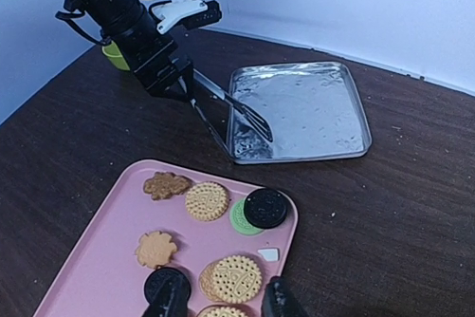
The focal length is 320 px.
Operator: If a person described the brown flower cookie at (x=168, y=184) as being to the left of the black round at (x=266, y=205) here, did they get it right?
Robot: yes
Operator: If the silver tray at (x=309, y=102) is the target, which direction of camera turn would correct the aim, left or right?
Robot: right
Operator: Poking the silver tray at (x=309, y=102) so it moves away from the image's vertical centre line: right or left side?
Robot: left
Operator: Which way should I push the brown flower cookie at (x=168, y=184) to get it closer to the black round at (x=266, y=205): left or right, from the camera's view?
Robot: right
